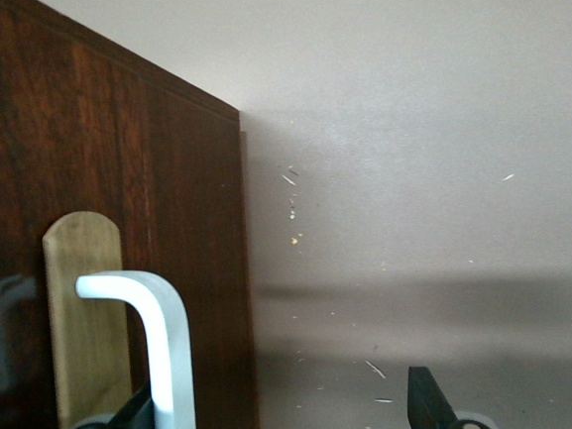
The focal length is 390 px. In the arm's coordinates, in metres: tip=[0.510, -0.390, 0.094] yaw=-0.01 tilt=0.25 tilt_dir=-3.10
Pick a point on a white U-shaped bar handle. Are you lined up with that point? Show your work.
White U-shaped bar handle: pixel (146, 290)
Going straight down, the gripper lands at: (342, 310)
Error right in the picture ≈ -0.036 m
Error up in the picture ≈ 0.049 m
Picture right, in the arm's axes = (cos(yaw), sin(yaw)) = (cos(-0.01), sin(-0.01)) = (1.000, -0.010)
Picture up, in the arm's axes = (-sin(yaw), cos(yaw)) = (0.010, 1.000)
Move = error right · picture right + error up · picture up = -0.036 · (1.000, -0.010) + 0.049 · (0.010, 1.000) = (-0.036, 0.049) m
Target = tip + move = (0.510, -0.390) + (-0.036, 0.049) = (0.474, -0.341) m
Length of the move = √((-0.036)² + 0.049²) = 0.061 m
Lined up (within 0.02 m)? 0.061 ≥ 0.02, so no
